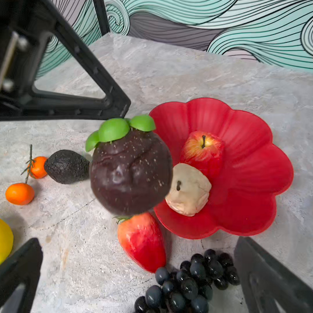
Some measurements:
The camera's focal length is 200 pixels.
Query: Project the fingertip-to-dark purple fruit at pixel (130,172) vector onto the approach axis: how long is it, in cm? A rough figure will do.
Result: ~3 centimetres
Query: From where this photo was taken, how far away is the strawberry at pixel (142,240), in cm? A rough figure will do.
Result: ~25 centimetres
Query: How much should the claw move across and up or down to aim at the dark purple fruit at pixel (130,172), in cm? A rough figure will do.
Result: left 0 centimetres; up 2 centimetres
